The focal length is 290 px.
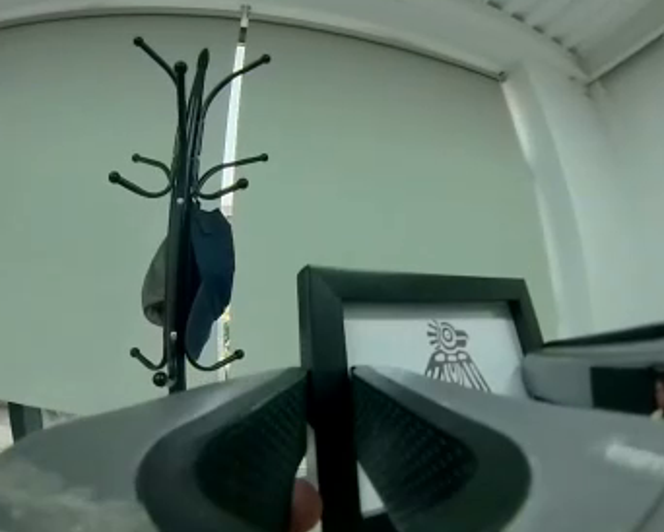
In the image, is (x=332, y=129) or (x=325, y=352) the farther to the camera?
(x=332, y=129)

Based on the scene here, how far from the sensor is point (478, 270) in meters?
1.325

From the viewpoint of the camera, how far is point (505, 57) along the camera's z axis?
1448 millimetres

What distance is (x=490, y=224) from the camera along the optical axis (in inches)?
54.35

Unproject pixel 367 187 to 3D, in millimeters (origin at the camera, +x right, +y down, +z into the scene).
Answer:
(154, -329, 1194)

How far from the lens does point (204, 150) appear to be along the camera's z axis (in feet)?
3.285

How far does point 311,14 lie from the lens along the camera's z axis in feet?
3.716

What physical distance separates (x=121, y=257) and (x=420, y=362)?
1.075 meters

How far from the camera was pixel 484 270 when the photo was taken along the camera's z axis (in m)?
1.337

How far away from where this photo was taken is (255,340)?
1.008m

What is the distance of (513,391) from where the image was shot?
148 millimetres

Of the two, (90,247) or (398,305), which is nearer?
(398,305)

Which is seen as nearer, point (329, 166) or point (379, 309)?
point (379, 309)

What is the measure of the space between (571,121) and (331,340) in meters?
2.318

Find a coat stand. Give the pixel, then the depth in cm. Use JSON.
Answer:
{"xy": [193, 195], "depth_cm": 49.8}

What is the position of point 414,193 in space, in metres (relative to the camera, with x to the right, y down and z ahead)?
(0.374, -0.321, 1.261)

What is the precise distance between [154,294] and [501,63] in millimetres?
2232

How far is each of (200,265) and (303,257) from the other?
640 mm
